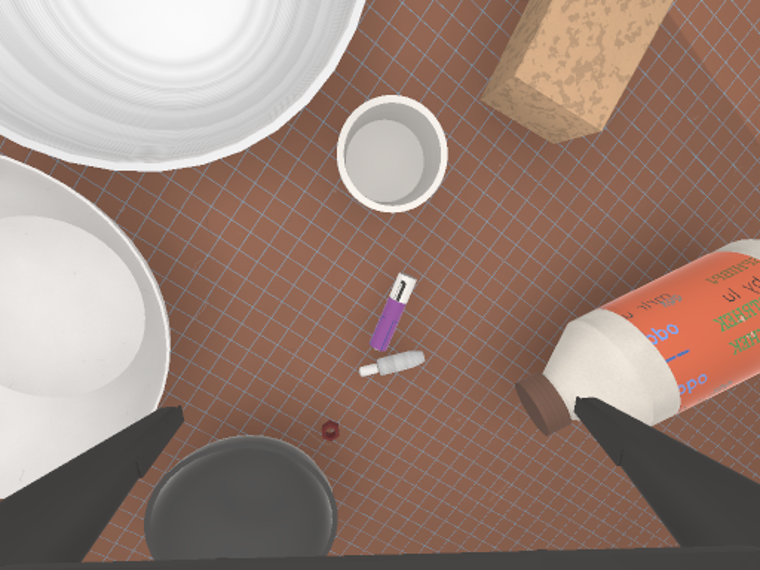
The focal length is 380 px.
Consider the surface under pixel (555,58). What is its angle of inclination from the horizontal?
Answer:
0°
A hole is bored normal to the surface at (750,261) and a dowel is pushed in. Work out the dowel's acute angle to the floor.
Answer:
20°
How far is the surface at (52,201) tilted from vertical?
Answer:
39°
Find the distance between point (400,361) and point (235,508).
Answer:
0.133 metres
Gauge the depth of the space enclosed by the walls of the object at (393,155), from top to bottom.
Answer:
0.027 metres
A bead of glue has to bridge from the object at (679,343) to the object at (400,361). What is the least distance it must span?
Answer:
0.051 metres
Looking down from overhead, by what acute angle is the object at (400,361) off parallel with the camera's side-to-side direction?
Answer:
12°
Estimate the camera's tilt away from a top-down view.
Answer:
14°
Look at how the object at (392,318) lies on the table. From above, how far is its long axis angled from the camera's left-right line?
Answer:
67°
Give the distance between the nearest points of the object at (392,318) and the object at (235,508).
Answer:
0.066 metres
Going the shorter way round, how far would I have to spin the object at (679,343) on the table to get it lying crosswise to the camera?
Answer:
25°
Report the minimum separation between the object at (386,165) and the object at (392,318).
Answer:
0.034 metres
